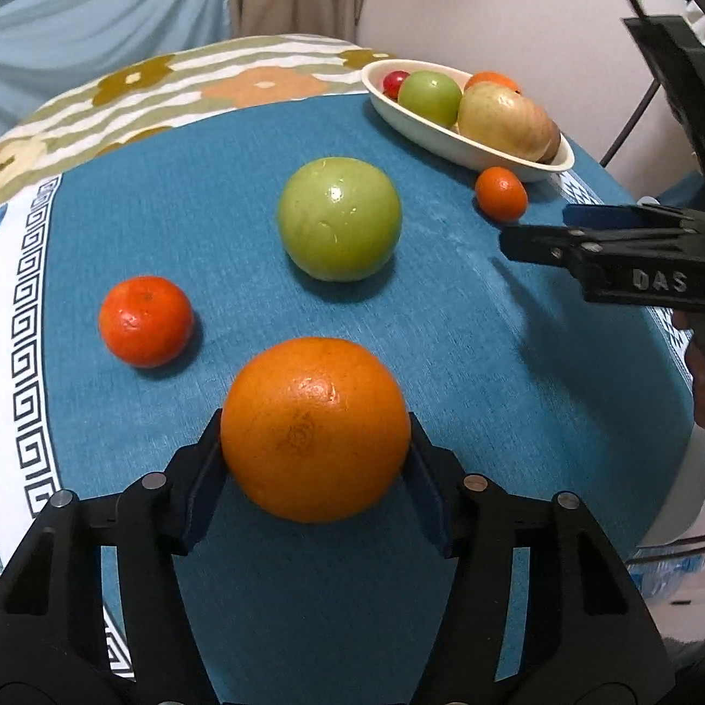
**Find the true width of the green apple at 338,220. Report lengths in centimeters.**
Something like 5 cm.

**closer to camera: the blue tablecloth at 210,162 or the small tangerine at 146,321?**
Looks like the small tangerine.

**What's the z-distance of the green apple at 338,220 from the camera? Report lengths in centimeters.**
I'd say 12 cm.

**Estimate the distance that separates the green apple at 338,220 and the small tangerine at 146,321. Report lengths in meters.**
About 0.08 m apart.

